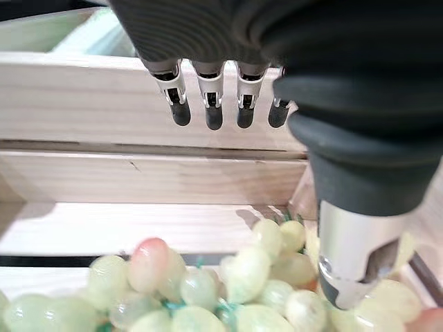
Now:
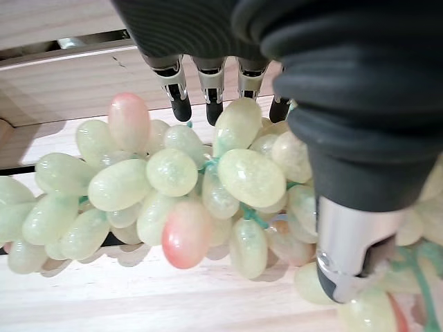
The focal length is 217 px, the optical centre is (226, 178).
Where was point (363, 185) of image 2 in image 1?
on the gripper
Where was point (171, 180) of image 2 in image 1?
out of view
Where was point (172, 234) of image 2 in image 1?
out of view
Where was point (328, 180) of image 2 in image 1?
on the gripper
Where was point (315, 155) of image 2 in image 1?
on the gripper
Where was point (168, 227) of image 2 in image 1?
out of view
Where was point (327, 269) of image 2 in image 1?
on the gripper
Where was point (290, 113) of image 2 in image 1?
on the gripper
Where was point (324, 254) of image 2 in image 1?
on the gripper
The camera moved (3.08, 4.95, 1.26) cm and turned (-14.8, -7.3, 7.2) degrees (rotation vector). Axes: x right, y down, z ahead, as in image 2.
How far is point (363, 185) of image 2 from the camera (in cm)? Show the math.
Match in image 1: it moves with the camera, so can't triangulate
Estimated depth: about 5.9 cm
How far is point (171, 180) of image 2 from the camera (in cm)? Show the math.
Match in image 1: out of view, so can't triangulate
Estimated depth: about 11.0 cm
